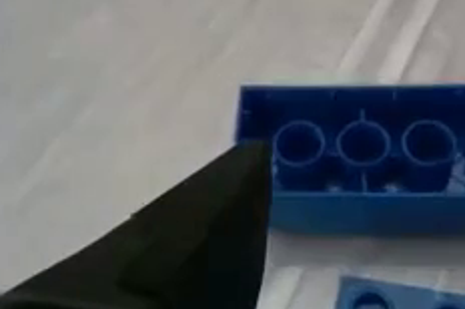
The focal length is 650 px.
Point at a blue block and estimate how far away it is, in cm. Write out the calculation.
Pixel: (387, 153)
Edges: (369, 87), (369, 233)
Size in pixels = 233 - 87 = 146 px
Actual size ≈ 3.7 cm
Distance from the camera = focal length · actual size / size in pixels = 650 · 3.7 / 146 = 16.5 cm
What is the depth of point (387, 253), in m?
0.167
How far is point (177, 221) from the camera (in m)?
0.075
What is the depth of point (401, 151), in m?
0.157
